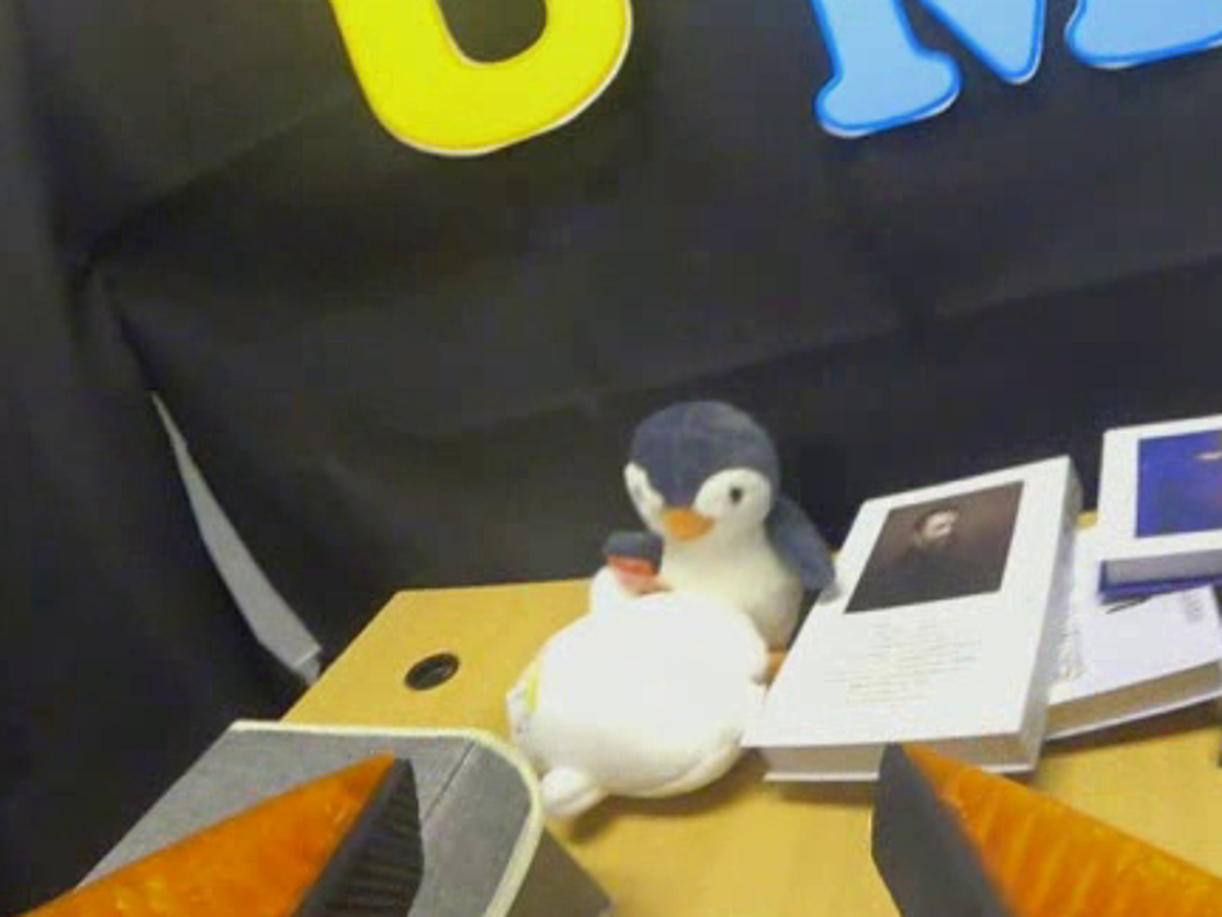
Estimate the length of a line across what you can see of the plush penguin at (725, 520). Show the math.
True size ≈ 13.9 cm
Edge pixels: (633, 498), (828, 545)
Size in the image = sqrt((828 - 633)^2 + (545 - 498)^2) = 201 px
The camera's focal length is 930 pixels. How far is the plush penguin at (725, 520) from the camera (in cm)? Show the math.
Distance from the camera = focal length * true size / size in the image = 930 * 13.9 / 201 = 64.3 cm
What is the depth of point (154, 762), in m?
1.005
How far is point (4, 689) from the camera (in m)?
0.859
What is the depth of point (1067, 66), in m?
0.620
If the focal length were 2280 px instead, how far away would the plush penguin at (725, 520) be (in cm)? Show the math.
Distance from the camera = focal length * true size / size in the image = 2280 * 13.9 / 201 = 157.7 cm
